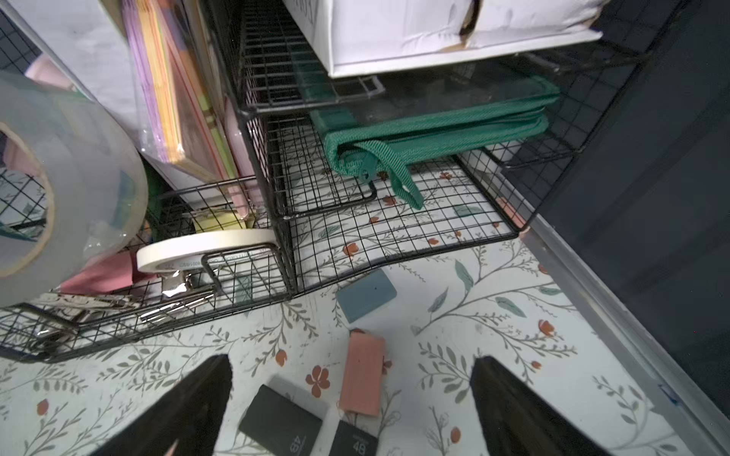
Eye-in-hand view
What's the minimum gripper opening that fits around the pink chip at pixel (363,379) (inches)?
1 inch

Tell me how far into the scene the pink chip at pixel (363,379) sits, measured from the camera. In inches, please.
7 inches

